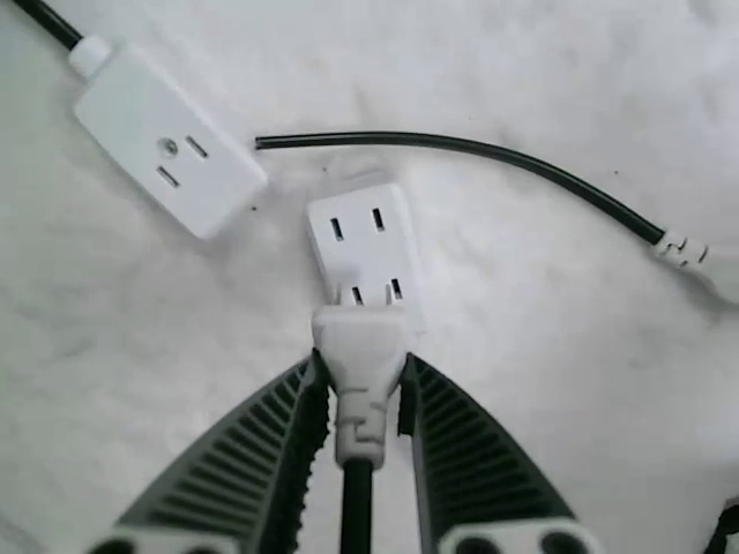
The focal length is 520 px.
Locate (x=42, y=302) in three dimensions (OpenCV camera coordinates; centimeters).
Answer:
(-10.7, 1.0, 17.7)

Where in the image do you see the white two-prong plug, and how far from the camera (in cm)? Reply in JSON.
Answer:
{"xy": [358, 346], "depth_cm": 12.2}

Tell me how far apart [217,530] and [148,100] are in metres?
0.103

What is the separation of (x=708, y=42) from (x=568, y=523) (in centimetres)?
13.0

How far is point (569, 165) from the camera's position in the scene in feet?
0.506

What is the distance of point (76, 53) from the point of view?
0.133m

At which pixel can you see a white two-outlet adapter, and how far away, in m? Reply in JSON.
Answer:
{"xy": [360, 238], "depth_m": 0.153}

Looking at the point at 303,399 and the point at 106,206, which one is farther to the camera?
the point at 106,206

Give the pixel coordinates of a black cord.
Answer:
(484, 150)

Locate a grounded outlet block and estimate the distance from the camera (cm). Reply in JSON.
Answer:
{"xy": [171, 141], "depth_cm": 14.0}

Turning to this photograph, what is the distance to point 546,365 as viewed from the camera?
185mm

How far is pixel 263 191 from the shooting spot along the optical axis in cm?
14.5

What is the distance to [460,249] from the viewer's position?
164mm

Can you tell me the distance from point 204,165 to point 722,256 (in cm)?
15.7

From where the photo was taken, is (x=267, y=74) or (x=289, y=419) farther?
(x=267, y=74)

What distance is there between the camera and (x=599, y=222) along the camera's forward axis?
0.161 metres

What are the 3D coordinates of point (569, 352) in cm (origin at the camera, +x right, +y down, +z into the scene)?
(7.3, 2.8, 18.3)

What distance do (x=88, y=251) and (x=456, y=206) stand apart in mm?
117

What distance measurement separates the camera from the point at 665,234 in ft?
0.534

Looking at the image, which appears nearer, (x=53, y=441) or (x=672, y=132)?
(x=672, y=132)

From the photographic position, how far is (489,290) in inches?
6.68
